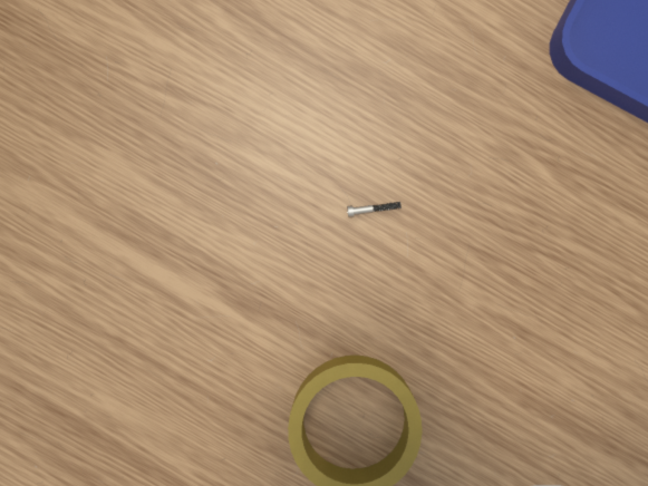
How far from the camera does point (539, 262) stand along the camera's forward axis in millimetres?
385

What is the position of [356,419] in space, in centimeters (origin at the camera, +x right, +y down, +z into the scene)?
(2.5, 13.3, 39.1)

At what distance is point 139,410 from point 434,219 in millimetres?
264

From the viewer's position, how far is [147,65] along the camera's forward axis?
0.39 meters

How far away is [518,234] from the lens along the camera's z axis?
0.39 m

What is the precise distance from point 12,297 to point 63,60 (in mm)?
180

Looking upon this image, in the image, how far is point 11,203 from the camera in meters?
0.39

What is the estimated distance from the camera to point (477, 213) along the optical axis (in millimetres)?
385

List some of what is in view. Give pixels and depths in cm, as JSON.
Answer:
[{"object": "bolt", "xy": [371, 209], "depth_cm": 38.0}]

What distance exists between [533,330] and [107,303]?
32.2 centimetres

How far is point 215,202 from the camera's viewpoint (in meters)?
0.39

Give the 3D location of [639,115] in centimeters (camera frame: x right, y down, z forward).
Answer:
(24.1, -9.7, 37.6)

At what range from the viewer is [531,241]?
1.262 feet

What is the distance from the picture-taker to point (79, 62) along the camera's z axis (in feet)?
1.28

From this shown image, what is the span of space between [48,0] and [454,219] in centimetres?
34.7
